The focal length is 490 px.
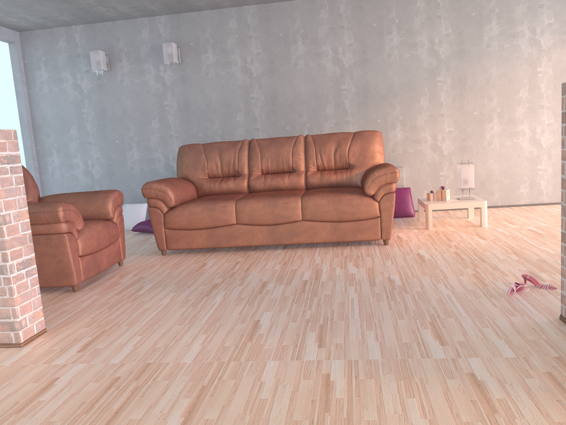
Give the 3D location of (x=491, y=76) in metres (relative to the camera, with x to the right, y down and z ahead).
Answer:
(2.27, -1.49, 5.36)

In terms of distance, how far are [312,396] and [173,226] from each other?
2.75 metres

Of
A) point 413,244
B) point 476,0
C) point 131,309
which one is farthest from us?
point 476,0

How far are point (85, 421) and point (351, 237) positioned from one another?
2.73 m

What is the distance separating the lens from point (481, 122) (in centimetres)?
544

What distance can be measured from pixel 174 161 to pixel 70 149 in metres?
1.34

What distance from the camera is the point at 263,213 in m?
4.09

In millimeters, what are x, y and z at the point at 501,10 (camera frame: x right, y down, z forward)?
(2335, -2158, 5249)

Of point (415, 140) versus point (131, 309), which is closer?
point (131, 309)

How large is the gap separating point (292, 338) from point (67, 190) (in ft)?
16.0

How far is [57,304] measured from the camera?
308 cm

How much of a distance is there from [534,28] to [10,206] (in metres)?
5.29

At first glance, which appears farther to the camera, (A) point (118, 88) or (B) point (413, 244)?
(A) point (118, 88)

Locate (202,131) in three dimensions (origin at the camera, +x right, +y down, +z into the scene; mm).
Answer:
(-959, -966, 5848)

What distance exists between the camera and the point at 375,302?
266cm

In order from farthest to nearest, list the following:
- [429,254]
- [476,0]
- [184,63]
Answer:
[184,63] > [476,0] > [429,254]

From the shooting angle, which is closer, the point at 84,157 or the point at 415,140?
the point at 415,140

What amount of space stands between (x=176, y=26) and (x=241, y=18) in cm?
78

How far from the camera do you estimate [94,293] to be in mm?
3274

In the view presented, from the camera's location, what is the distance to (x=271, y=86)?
5670 millimetres

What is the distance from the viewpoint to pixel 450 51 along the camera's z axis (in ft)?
17.6

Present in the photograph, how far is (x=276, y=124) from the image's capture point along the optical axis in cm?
572

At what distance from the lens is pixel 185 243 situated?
4234 millimetres
